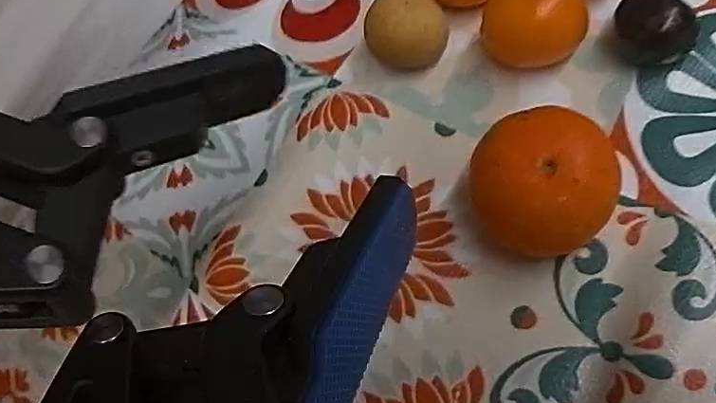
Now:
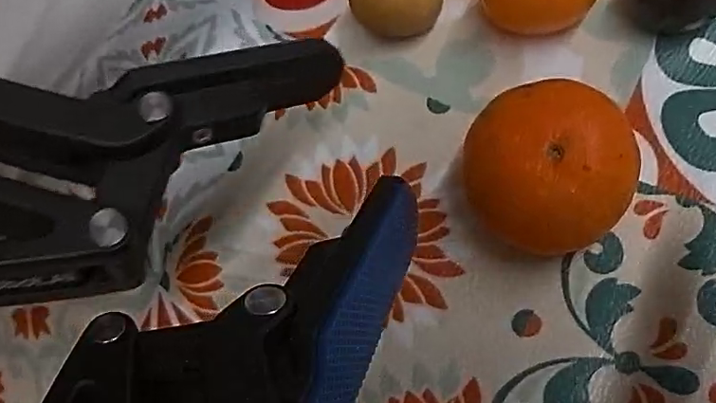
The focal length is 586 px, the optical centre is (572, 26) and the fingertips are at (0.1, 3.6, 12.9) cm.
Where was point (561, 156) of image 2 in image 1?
[553, 170]
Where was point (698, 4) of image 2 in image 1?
[674, 41]
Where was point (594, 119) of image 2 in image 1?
[581, 139]
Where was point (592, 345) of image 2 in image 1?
[580, 336]
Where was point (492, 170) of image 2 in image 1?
[493, 184]
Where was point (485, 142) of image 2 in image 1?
[487, 161]
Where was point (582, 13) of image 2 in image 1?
[572, 49]
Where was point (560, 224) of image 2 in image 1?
[553, 232]
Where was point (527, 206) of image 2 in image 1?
[524, 216]
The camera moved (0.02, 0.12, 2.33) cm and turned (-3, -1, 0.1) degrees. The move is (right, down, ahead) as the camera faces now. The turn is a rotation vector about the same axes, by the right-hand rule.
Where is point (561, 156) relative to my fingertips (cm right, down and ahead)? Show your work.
Match in image 1: (553, 170)
Lens distortion: too large to triangulate
Depth by eye: about 12.0 cm
Right of the camera = (x - centre x) * depth / focal length = (561 - 572) * 12.0 / 586 = -0.2 cm
Down from the camera = (y - centre y) * depth / focal length = (156 - 26) * 12.0 / 586 = 2.7 cm
Offset = (right, down, depth) - fingertips = (-0.2, 2.7, 12.0) - (0.1, 3.6, 12.9) = (-0.3, -0.9, -0.9) cm
Would the fingertips close on that exact spot? maybe
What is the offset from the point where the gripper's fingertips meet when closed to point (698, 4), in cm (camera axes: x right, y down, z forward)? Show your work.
Match in image 1: (674, 41)
Lens distortion: too large to triangulate
Depth by eye: about 16.2 cm
Right of the camera = (x - centre x) * depth / focal length = (698 - 572) * 16.2 / 586 = 3.5 cm
Down from the camera = (y - centre y) * depth / focal length = (4 - 26) * 16.2 / 586 = -0.6 cm
Offset = (right, down, depth) - fingertips = (3.5, -0.6, 16.2) - (0.1, 3.6, 12.9) = (3.4, -4.2, 3.3) cm
Would the fingertips close on that exact spot? no
